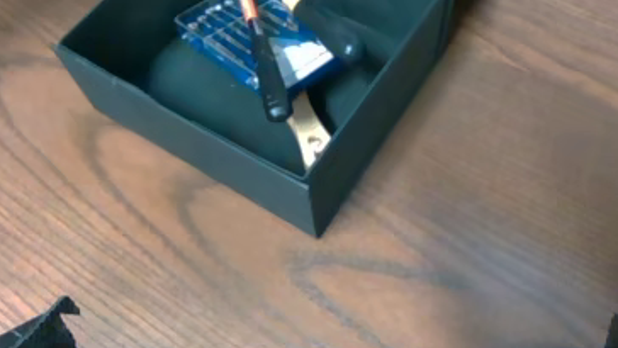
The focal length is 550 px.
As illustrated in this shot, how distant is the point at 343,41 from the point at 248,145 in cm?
10.3

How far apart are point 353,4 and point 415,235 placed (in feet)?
0.624

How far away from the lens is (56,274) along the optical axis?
36.9cm

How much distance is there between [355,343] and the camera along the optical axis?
0.334 m

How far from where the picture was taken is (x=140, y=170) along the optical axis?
1.316 ft

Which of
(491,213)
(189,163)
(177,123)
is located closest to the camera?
(177,123)

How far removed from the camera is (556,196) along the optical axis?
37.1 cm

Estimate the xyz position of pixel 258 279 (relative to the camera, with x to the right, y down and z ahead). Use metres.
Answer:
(-0.032, 0.067, 0.357)

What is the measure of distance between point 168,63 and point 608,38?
1.170 ft

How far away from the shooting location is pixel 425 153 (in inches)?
15.46

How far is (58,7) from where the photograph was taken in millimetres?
484

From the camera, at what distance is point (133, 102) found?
0.350 meters

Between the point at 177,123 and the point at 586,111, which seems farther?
the point at 586,111

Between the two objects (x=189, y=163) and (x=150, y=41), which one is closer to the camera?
(x=189, y=163)

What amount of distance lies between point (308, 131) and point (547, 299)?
185mm

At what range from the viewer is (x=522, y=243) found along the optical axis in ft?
1.171

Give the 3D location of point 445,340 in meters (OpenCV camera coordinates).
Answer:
(0.083, 0.100, 0.331)

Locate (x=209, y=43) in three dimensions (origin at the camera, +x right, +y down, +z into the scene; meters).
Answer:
(-0.074, -0.098, 0.414)

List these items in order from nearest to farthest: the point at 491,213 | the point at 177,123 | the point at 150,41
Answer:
the point at 177,123 < the point at 491,213 < the point at 150,41

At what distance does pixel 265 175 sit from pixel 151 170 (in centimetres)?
11.9

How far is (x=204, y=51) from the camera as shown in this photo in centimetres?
41.6

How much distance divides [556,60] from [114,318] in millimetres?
372

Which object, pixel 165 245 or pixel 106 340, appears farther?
pixel 165 245
